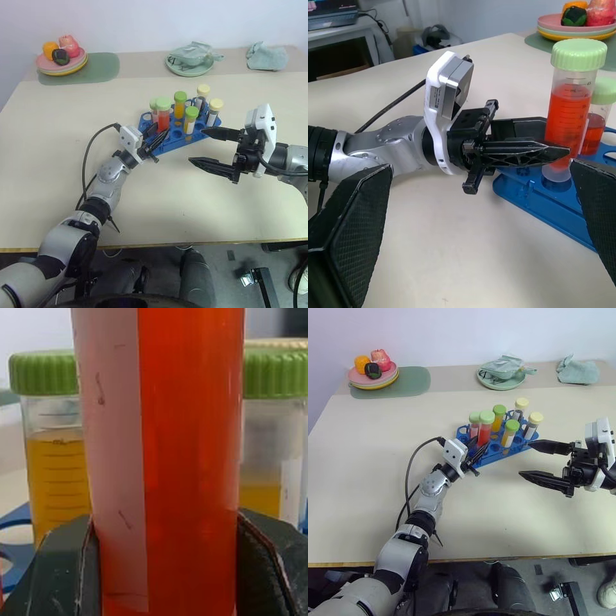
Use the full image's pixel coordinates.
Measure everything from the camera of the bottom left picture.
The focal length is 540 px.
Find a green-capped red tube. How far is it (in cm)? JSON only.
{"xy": [162, 455], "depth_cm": 8.0}
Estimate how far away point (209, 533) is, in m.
0.086
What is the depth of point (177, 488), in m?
0.082
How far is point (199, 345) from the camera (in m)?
0.077
